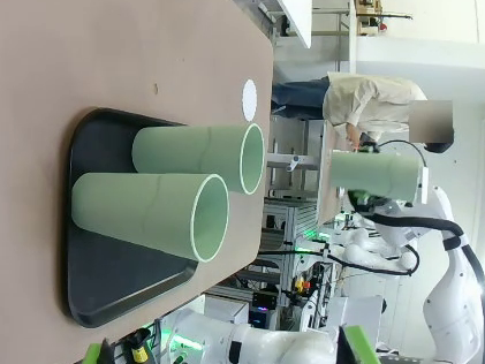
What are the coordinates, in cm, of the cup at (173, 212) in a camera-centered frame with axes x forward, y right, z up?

(37.3, -5.0, -1.9)

